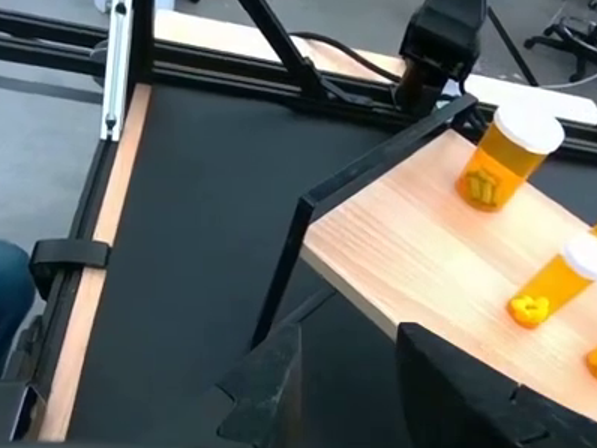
Counting everything to the gripper's right as seen by the camera, is the orange white-capped bottle @ (584, 262) one of the things counted? yes
Would a rule saying the gripper must be to the left of the orange white-capped bottle @ (584, 262), in the camera's view, be satisfied? yes
If the gripper needs to reach the white cap @ (530, 128), does it go right or left from the camera's viewpoint? right
